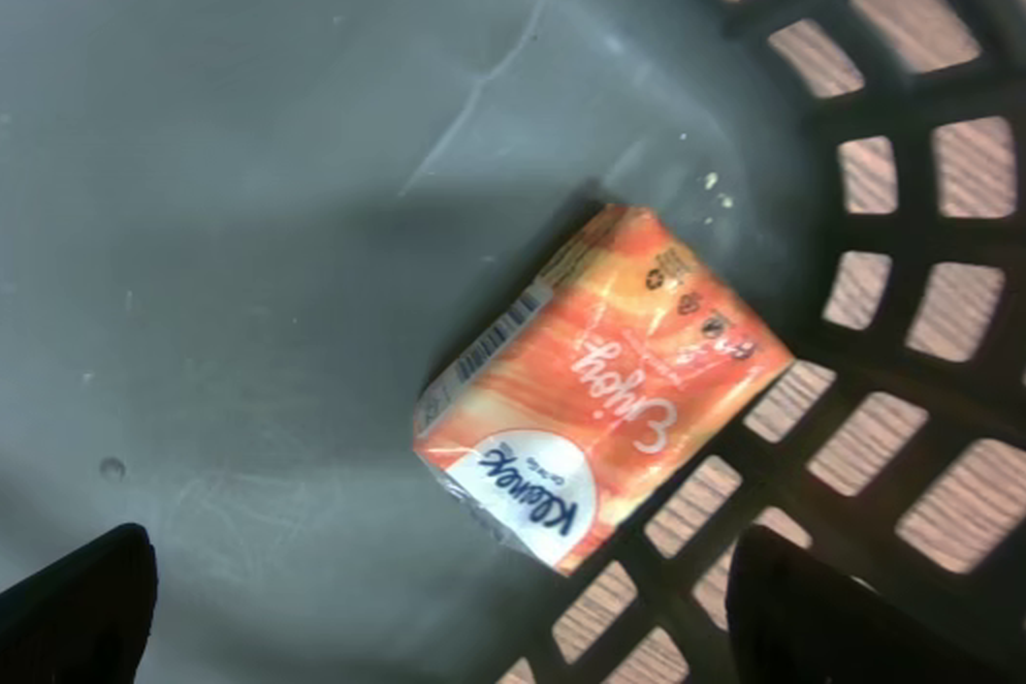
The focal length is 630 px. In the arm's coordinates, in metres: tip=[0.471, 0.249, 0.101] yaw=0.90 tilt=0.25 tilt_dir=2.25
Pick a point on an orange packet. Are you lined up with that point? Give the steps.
Orange packet: pixel (513, 442)
Where the gripper would land: (410, 390)
Gap right in the picture ≈ 0.025 m
Gap up in the picture ≈ -0.006 m
Picture right, in the arm's axes = (cos(yaw), sin(yaw)) = (cos(0.90), sin(0.90)) = (0.622, 0.783)
Picture up, in the arm's axes = (-sin(yaw), cos(yaw)) = (-0.783, 0.622)
Move = gap right × picture right + gap up × picture up = 0.025 × (0.622, 0.783) + (-0.006) × (-0.783, 0.622) = (0.020, 0.016) m
Goal = tip + move = (0.471, 0.249) + (0.020, 0.016) = (0.491, 0.265) m
Length of the move = √(0.020² + 0.016²) = 0.026 m
Lined up (within 0.02 m)? 0.026 ≥ 0.02, so no
